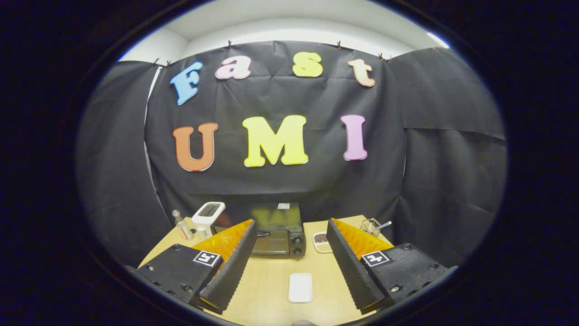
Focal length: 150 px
| 3D distance between pixel (194, 100) and pixel (237, 90) (centimetres) | 29.8 |
| depth at pixel (343, 143) (centimetres) | 79.2 |
| camera-to-pixel (237, 174) distance (centimetres) | 75.9 |
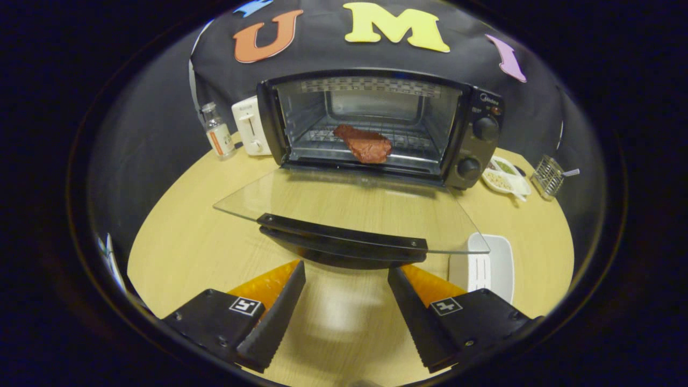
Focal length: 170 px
| 3D distance between pixel (317, 135) and pixel (290, 287) (centimetres) | 29.4 |
| depth at pixel (325, 86) (centimetres) | 24.4 |
| camera-to-pixel (400, 293) distance (centimetres) | 10.3 |
